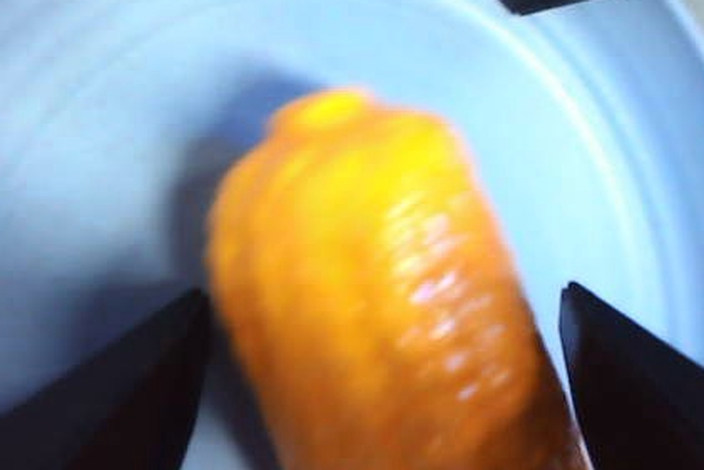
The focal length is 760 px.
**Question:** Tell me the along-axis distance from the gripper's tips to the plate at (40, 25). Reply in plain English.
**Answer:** Only counting the approach direction, the plate at (40, 25) is forward of the fingertip plane by 1.9 cm.

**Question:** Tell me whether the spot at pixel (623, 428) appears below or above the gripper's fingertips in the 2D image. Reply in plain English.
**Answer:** In the 2D image, the spot at pixel (623, 428) is below the gripper's fingertips.

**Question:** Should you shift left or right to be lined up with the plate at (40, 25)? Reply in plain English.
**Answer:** With respect to the fingers, the plate at (40, 25) is located on the left.

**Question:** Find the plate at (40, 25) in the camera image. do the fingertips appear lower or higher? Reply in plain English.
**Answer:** The fingertips are lower in the camera image.

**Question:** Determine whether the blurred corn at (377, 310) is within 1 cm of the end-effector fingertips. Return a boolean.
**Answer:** false

